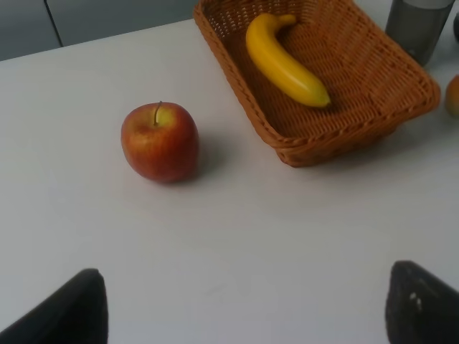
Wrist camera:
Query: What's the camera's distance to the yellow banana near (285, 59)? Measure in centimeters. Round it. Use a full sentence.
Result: The distance between the lens and the yellow banana near (285, 59) is 53 centimeters.
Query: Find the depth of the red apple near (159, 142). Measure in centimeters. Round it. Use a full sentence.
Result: From where the picture was taken, the red apple near (159, 142) is about 42 centimeters away.
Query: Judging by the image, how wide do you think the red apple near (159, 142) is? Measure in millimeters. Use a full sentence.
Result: The width across the red apple near (159, 142) works out to 76 millimeters.
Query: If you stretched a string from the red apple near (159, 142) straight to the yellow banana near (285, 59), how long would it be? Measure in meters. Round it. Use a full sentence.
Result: Between the red apple near (159, 142) and the yellow banana near (285, 59), the distance is 0.20 meters.
